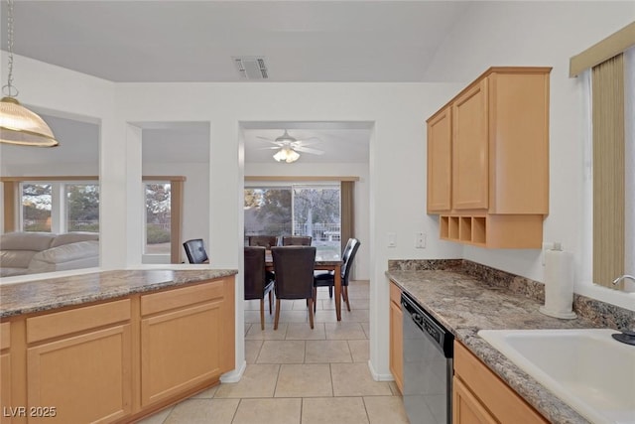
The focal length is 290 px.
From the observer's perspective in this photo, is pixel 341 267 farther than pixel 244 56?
Yes

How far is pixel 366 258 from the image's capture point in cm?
572

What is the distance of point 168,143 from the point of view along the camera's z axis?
489cm

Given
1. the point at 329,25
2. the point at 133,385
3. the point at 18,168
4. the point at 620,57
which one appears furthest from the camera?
the point at 18,168

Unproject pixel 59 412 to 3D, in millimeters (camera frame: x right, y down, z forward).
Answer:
(-1366, 1059, 1531)

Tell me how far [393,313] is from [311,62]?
2.47 m

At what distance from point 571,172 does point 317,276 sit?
3067 mm

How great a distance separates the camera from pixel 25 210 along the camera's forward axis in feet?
18.2

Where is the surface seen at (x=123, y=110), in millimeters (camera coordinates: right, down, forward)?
(-1596, -833, 2385)

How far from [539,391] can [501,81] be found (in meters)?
1.37

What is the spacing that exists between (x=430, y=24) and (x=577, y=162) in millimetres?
1686

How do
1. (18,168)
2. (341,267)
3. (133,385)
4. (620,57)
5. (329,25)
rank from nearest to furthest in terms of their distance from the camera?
(620,57), (133,385), (329,25), (341,267), (18,168)

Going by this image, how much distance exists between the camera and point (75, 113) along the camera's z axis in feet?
7.32

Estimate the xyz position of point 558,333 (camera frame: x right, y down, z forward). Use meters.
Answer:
(0.91, 0.46, 1.10)

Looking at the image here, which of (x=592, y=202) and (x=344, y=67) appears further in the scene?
(x=344, y=67)

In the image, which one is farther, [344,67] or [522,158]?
[344,67]

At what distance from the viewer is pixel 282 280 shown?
134 inches

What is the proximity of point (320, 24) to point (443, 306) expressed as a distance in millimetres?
2274

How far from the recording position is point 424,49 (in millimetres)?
2707

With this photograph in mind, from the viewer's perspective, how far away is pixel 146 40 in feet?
8.39

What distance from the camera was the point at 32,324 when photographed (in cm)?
144

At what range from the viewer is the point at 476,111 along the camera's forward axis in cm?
160

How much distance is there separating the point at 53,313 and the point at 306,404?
163 centimetres
